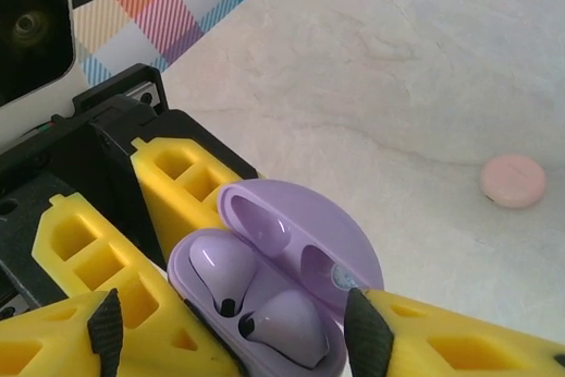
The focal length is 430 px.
Input: Would the claim 'the salmon-pink round disc sits to the left of the wireless bluetooth earbuds at [222, 279] from the camera's view' be a mistake?
A: yes
B: no
Output: A
Input: Would a leftward sideways sweep of the gripper, in the camera's view, be the direction that could clip the salmon-pink round disc?
A: no
B: yes
Output: A
Input: Is the sign of range_to(the wireless bluetooth earbuds at [222, 279]) minus range_to(the salmon-pink round disc) positive or negative?
A: positive
B: negative
Output: B
Input: If the camera's view of one object were obstructed by the other after lining them up, which would be getting obstructed, the salmon-pink round disc or the wireless bluetooth earbuds at [222, 279]?
A: the salmon-pink round disc
B: the wireless bluetooth earbuds
Output: A
